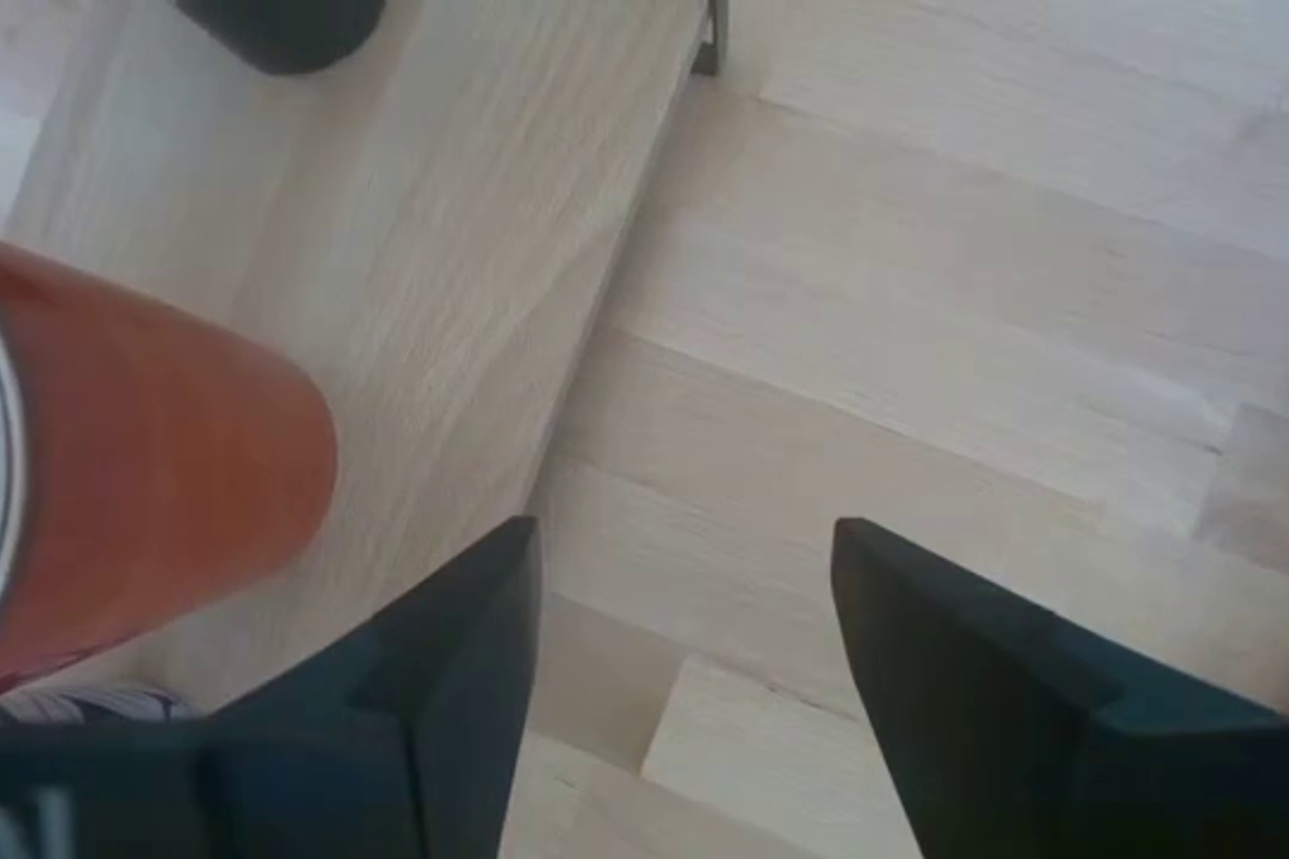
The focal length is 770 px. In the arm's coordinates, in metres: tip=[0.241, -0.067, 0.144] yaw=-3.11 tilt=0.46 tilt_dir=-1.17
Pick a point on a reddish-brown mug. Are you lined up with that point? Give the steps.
Reddish-brown mug: at (130, 478)
Going straight down, the gripper lands at: (741, 516)
Error right in the picture ≈ -0.114 m
Error up in the picture ≈ 0.012 m
Picture right, in the arm's axes = (cos(yaw), sin(yaw)) = (cos(-3.11), sin(-3.11)) = (-1.000, -0.032)
Picture up, in the arm's axes = (-sin(yaw), cos(yaw)) = (0.032, -1.000)
Move = error right × picture right + error up × picture up = -0.114 × (-1.000, -0.032) + 0.012 × (0.032, -1.000) = (0.114, -0.008) m
New position = tip + move = (0.241, -0.067) + (0.114, -0.008) = (0.355, -0.075) m
Distance to move = √(0.114² + (-0.008)²) = 0.114 m
Lined up (within 0.02 m)? 0.114 ≥ 0.02, so no
